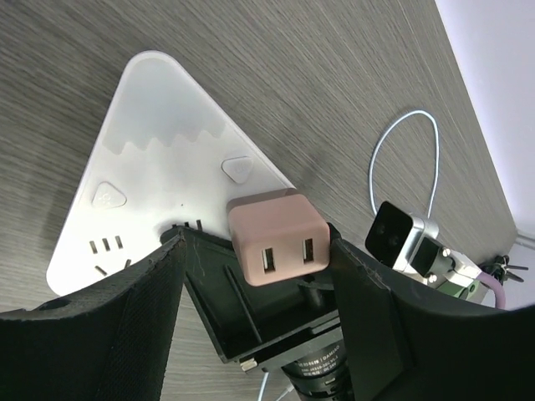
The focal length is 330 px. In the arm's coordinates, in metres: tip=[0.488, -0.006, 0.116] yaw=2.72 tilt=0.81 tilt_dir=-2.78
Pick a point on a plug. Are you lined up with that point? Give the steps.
Plug: pixel (281, 237)
Where the gripper would land if lowered vertically: (260, 242)
Error right in the picture ≈ 0.000 m
Error up in the picture ≈ 0.008 m
Picture right, in the arm's axes = (cos(yaw), sin(yaw)) = (cos(2.72), sin(2.72)) = (-0.912, 0.409)
Picture up, in the arm's axes = (-sin(yaw), cos(yaw)) = (-0.409, -0.912)
Move = error right × picture right + error up × picture up = 0.000 × (-0.912, 0.409) + 0.008 × (-0.409, -0.912) = (-0.003, -0.007) m
Goal = tip + move = (0.488, -0.006) + (-0.003, -0.007) = (0.485, -0.013) m
Distance to move = √((-0.003)² + (-0.007)²) = 0.008 m
Lined up (within 0.02 m)? 0.008 < 0.02, so yes
